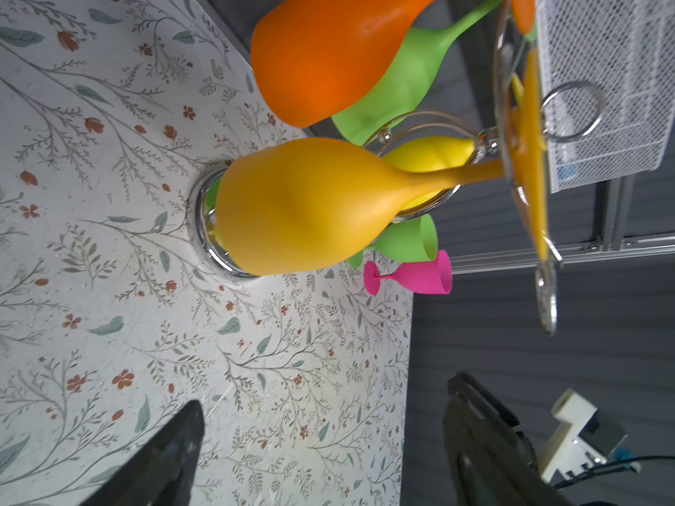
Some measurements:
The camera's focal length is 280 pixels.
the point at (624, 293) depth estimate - 66.2 centimetres
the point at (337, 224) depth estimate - 14.6 centimetres
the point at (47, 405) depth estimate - 21.8 centimetres
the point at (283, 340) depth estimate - 43.1 centimetres
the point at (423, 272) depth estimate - 56.5 centimetres
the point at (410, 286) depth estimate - 59.4 centimetres
